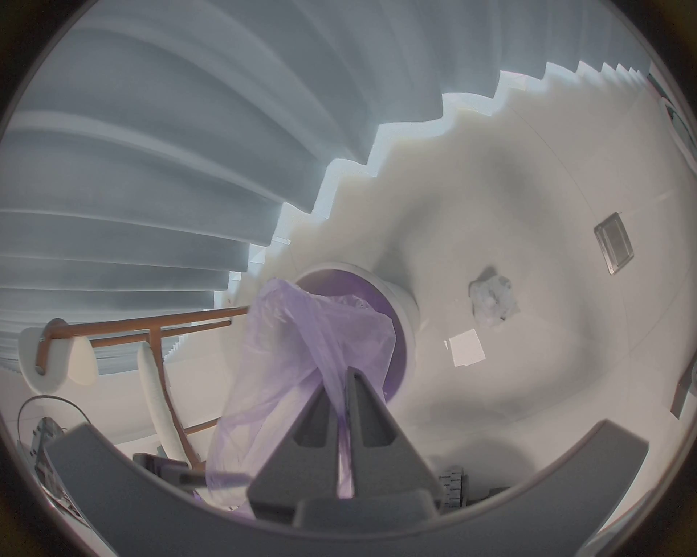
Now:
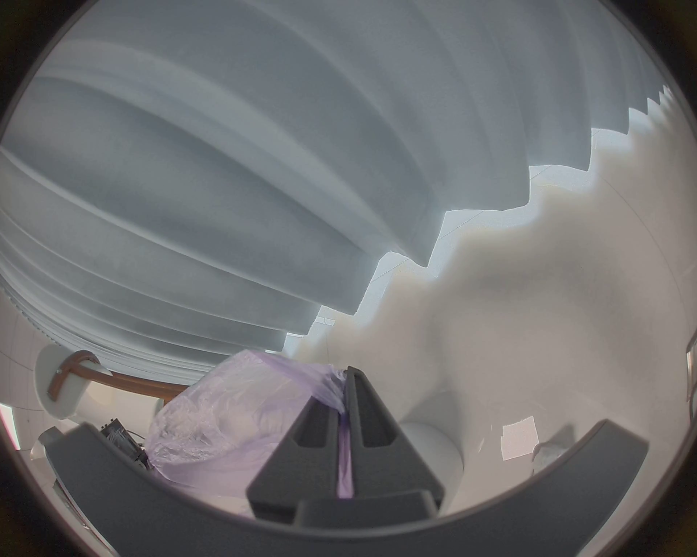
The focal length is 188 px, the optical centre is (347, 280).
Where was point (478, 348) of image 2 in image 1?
[411, 217]
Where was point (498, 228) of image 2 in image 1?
[420, 137]
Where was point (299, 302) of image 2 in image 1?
[261, 212]
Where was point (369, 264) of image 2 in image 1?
[321, 169]
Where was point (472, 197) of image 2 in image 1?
[399, 113]
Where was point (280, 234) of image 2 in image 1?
[253, 138]
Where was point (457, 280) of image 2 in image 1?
[391, 174]
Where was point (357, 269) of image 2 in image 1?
[311, 172]
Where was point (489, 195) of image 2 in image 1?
[412, 111]
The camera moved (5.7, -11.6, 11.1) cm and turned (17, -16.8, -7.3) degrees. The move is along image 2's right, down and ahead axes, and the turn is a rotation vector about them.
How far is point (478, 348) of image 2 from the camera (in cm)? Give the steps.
Same point in image 1: (411, 217)
Lens distortion: too large to triangulate
Depth by eye ≈ 27.2 cm
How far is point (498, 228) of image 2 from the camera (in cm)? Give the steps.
Same point in image 1: (420, 137)
Lens distortion: too large to triangulate
Depth by eye ≈ 30.3 cm
